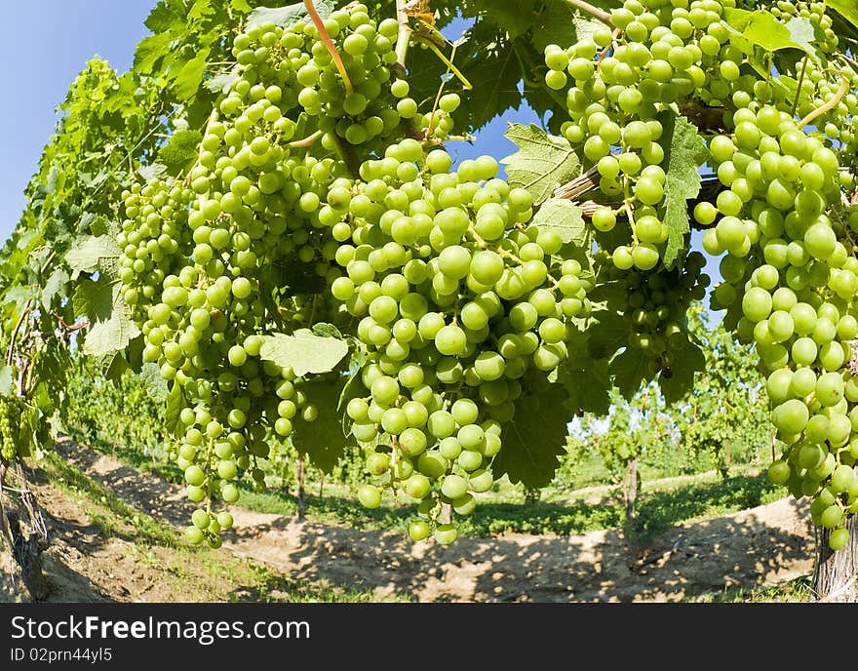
> How far is the green leaf at (680, 178) from me, looking through this camera?
41.1 centimetres
> Estimate how far the green leaf at (680, 178) lies from the grape stem at (799, 85) in the physical scene.
6.9 centimetres
